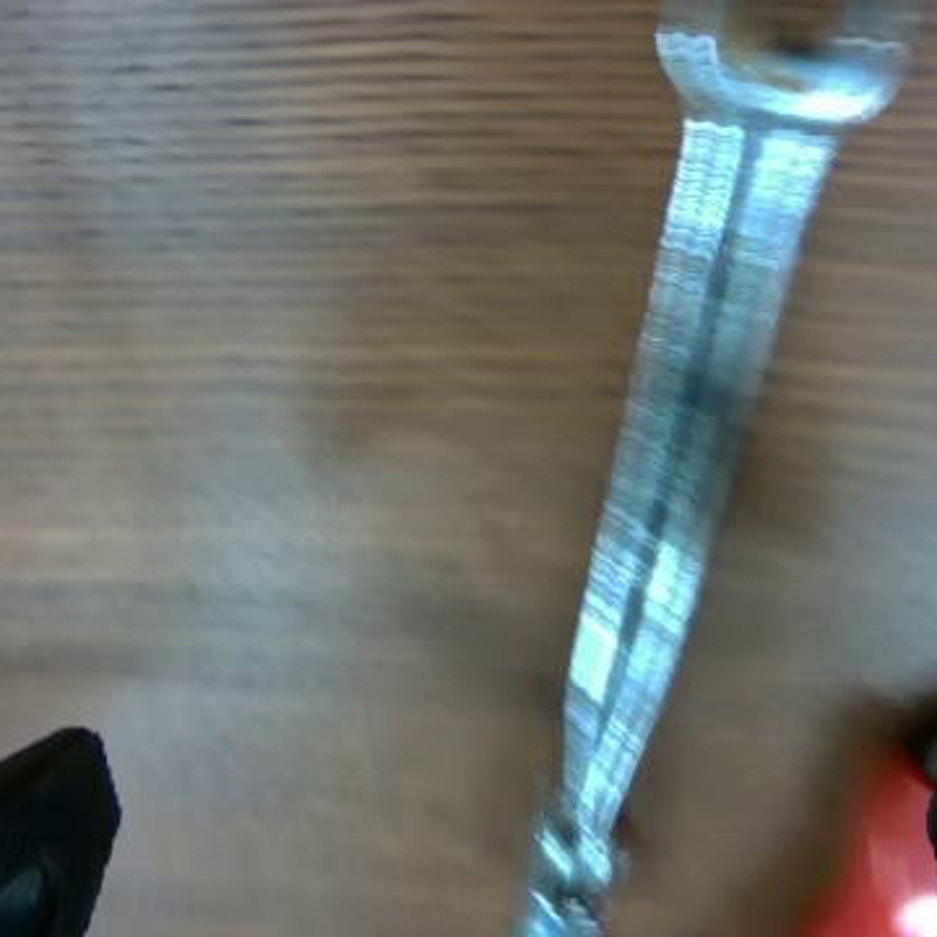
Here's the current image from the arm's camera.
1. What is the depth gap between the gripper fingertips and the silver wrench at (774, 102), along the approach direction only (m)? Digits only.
0.028
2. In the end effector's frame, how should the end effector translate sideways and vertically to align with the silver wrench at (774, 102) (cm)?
2.8 right, then 6.9 up
